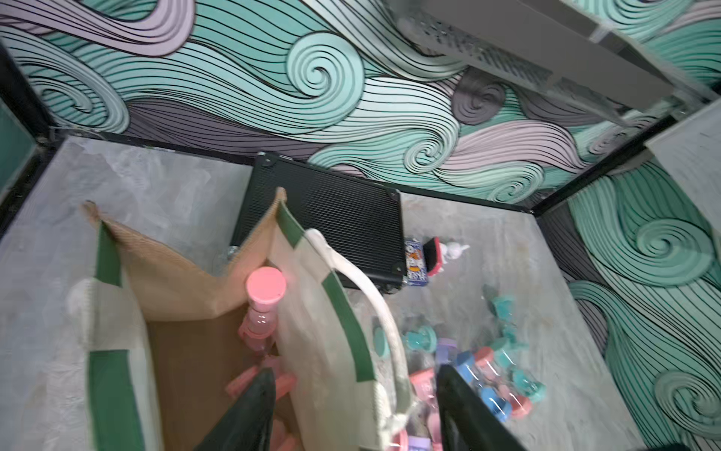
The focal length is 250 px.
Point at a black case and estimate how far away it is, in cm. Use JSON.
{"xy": [339, 204], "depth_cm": 47.3}
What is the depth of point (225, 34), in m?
0.37
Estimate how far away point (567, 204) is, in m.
0.75
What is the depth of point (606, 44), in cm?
39.3
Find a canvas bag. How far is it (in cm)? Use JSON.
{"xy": [139, 401], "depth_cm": 16.6}
